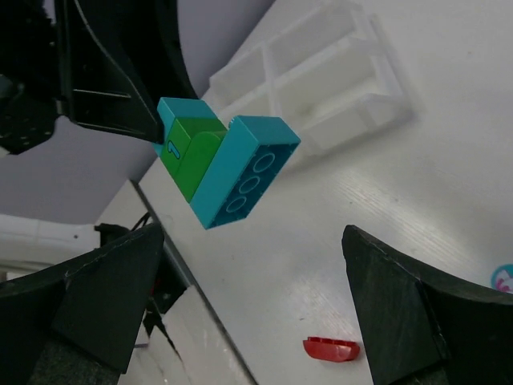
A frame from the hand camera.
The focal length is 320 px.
The green brick at (186, 128) is at a depth of 17.3 cm.
From the lens, the teal block at (257, 146) is about 13.9 cm away.
Measured along its longest side, the teal block at (257, 146) is about 6.9 cm.
The distance from the green brick at (186, 128) to the teal block at (257, 146) is 5.4 cm.
